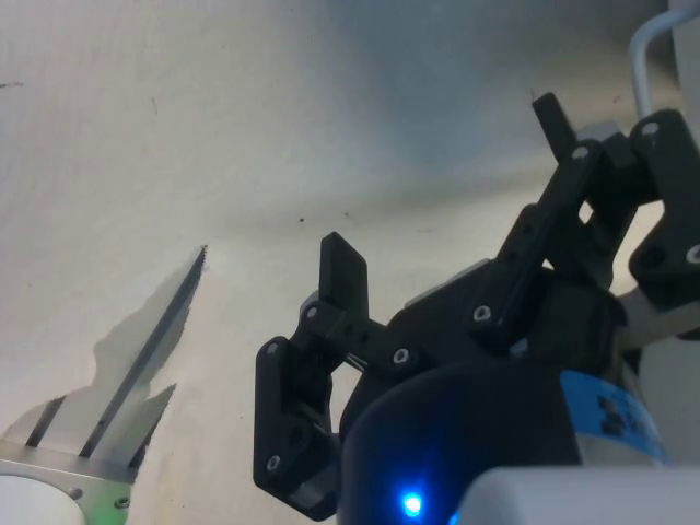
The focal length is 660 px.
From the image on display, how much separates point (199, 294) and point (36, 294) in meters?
0.10

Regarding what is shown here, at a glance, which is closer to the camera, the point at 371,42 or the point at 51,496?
the point at 371,42

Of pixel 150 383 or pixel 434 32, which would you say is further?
pixel 150 383

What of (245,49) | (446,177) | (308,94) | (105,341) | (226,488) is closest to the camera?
(245,49)

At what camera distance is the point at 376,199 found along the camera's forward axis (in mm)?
485

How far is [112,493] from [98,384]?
94mm

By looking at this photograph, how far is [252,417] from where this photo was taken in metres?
0.54

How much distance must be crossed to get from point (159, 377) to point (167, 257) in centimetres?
9.2

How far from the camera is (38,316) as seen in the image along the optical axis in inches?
17.33

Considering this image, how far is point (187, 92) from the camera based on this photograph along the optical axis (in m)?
0.40

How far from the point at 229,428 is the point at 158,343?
0.339 feet

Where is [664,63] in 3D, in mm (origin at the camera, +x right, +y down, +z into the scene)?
(241, -163, 518)

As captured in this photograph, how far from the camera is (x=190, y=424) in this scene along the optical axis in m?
0.52

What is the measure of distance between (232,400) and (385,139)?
0.24 metres

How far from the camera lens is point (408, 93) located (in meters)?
0.45

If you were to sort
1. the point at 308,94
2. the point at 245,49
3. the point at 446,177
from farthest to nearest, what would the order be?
the point at 446,177
the point at 308,94
the point at 245,49

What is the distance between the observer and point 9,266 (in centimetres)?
41.8

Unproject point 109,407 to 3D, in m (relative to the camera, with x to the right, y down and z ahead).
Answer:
(-0.179, 0.098, 0.495)

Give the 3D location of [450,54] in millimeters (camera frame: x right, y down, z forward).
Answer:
(66, -149, 451)

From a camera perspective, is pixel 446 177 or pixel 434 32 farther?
pixel 446 177

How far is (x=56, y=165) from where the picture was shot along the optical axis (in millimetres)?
399

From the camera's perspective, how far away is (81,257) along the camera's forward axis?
1.414 feet

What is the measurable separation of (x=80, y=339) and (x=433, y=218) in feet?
0.88
